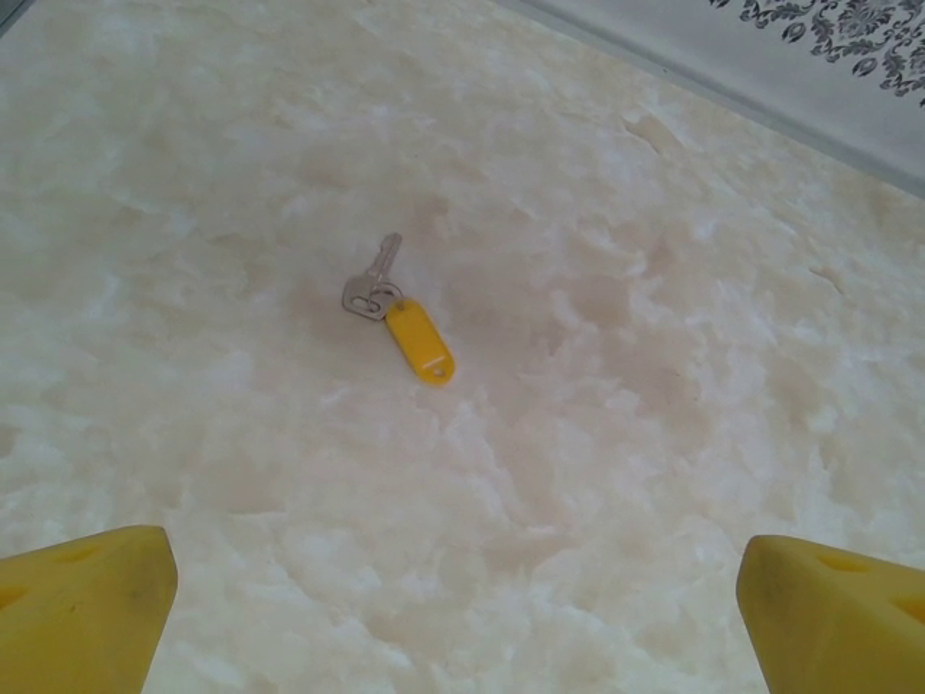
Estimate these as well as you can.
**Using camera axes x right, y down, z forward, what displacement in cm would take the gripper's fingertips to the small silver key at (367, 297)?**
-4.5, -6.2, 20.0

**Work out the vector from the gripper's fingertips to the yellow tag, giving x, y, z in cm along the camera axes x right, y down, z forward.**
-2.3, -4.8, 19.5

